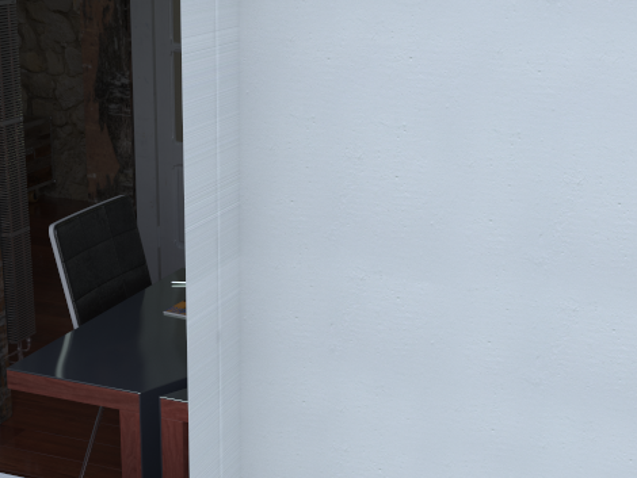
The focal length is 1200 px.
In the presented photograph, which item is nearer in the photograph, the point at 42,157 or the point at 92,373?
the point at 92,373

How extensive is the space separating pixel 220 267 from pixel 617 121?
76 cm

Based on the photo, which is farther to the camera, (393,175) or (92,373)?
(92,373)

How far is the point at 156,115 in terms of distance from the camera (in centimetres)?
562

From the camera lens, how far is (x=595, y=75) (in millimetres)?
1924

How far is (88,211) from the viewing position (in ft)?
12.5

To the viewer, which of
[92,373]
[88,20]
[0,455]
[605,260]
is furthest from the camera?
[88,20]

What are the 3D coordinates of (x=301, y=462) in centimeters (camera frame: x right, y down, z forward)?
(-3, 44, 234)

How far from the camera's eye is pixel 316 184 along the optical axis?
2.17 meters

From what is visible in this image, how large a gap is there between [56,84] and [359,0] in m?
5.46

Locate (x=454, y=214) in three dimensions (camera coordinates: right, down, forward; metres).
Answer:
(0.24, -0.04, 2.08)

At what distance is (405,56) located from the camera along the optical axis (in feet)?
6.70

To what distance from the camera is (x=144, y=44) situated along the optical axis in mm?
5518

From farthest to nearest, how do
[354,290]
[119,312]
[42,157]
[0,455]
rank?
1. [42,157]
2. [0,455]
3. [119,312]
4. [354,290]

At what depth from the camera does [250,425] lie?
2.36 metres

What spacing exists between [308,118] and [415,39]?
247mm

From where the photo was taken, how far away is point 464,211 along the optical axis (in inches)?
81.7

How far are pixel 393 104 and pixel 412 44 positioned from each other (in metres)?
0.11

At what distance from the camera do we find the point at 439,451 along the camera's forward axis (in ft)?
7.28

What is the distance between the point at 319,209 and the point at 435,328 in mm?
302

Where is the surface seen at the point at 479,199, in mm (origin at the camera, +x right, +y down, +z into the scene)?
(277, -68, 2058)

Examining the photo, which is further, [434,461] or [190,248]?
[434,461]

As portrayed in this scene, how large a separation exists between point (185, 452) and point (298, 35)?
4.54 ft
